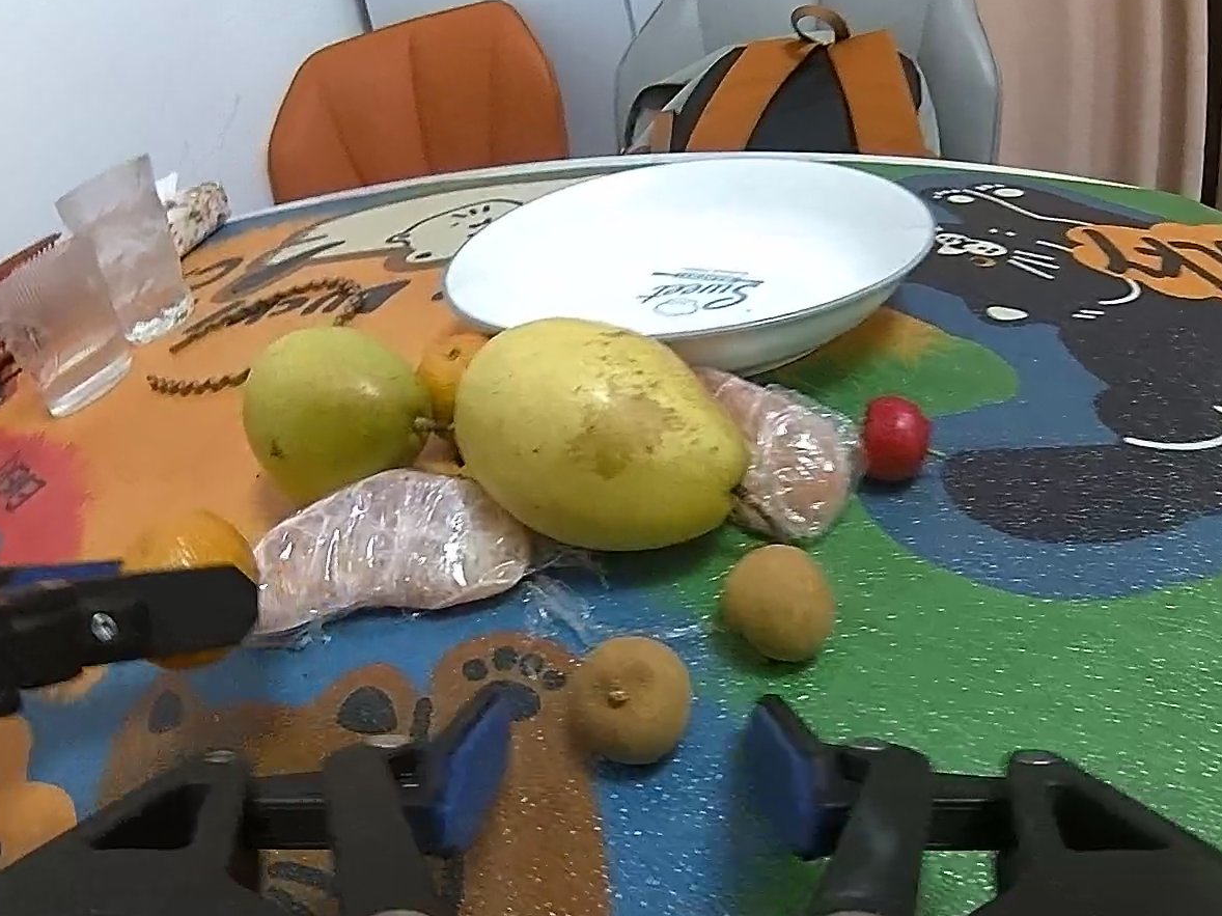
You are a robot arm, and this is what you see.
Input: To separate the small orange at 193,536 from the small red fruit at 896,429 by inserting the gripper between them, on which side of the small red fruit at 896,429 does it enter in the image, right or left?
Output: left
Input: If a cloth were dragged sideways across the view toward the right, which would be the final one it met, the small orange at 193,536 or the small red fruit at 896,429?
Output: the small red fruit
